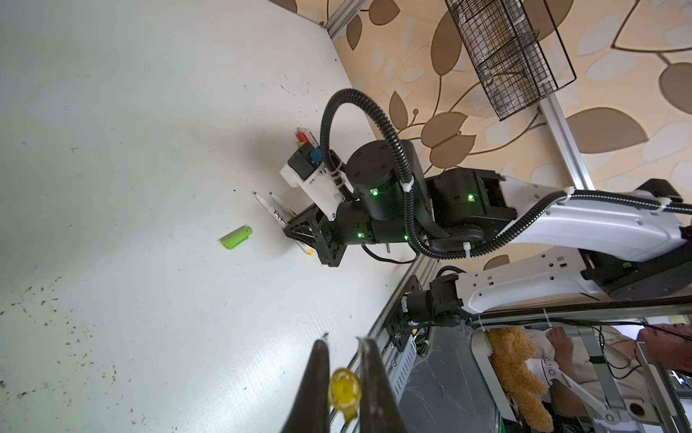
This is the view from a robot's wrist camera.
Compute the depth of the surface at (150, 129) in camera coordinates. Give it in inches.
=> 11.5
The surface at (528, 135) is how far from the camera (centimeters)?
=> 61.8
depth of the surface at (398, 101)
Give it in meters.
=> 0.765
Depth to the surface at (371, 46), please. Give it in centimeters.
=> 76.4
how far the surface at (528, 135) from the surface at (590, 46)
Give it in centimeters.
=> 18.8
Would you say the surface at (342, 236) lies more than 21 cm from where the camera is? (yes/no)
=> yes
